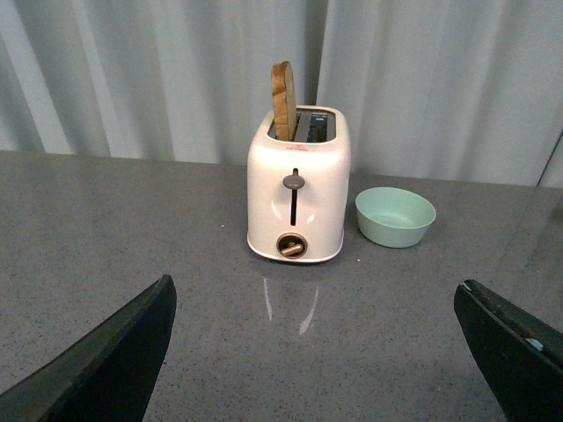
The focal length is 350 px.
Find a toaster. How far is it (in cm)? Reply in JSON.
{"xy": [297, 178], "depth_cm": 37.9}
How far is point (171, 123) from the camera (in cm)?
72.0
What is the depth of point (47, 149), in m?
0.782
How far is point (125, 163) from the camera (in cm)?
77.1
